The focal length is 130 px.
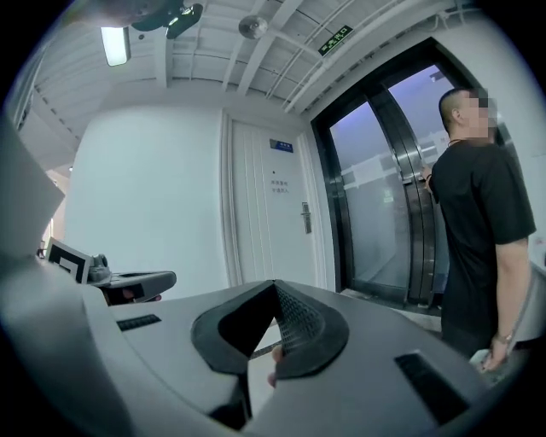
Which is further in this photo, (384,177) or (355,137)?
(355,137)

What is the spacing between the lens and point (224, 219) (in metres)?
0.913

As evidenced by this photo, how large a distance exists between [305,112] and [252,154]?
4.216 ft

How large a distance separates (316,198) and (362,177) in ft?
1.834

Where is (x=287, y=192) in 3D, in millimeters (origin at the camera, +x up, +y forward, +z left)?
(247, 1270, -126)

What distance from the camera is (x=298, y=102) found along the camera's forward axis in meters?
1.323

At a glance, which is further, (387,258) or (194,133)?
(387,258)

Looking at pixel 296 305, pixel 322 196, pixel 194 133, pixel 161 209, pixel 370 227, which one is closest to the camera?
pixel 296 305

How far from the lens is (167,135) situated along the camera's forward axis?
2.450 feet

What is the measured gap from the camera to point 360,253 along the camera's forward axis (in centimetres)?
127.5

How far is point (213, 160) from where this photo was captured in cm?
92.7

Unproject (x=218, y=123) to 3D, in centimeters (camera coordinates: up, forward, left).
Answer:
(85.6, 96.7, 50.9)

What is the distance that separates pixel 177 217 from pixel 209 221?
9.05 inches

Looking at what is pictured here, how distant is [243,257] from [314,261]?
78.6 centimetres

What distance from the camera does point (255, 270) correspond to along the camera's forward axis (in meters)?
1.029

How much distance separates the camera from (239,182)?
3.440ft

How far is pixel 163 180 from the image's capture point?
728mm

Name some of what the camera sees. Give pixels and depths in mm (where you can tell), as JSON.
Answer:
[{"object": "key", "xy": [266, 352]}, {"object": "door handle", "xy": [305, 218], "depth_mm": 1337}]
